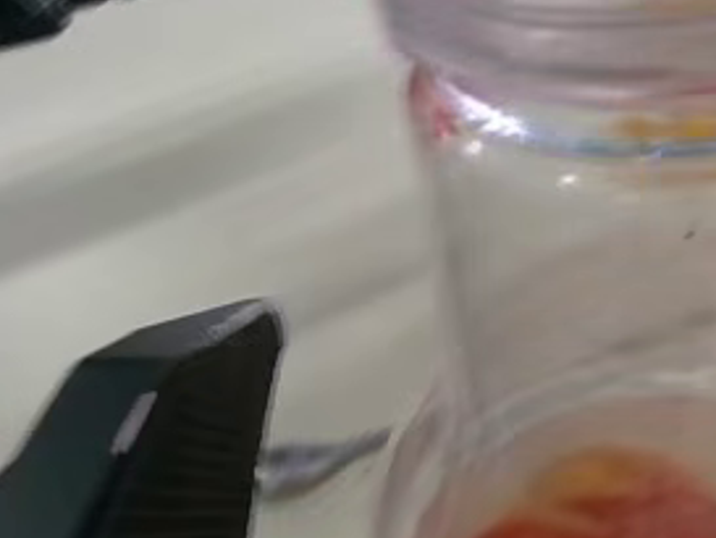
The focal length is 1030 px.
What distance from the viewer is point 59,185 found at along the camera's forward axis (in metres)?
0.420

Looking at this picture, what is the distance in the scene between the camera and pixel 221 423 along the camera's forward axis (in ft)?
0.282

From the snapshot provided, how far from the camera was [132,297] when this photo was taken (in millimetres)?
350

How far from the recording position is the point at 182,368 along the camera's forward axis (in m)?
0.078

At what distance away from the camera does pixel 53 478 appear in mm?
68

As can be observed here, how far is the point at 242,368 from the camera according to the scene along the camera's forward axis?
0.092m

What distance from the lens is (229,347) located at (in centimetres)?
9.0

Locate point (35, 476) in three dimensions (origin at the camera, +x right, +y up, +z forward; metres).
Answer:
(-0.020, -0.013, 0.068)

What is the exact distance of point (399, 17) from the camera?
0.219 feet

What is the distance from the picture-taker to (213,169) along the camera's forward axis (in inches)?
16.15
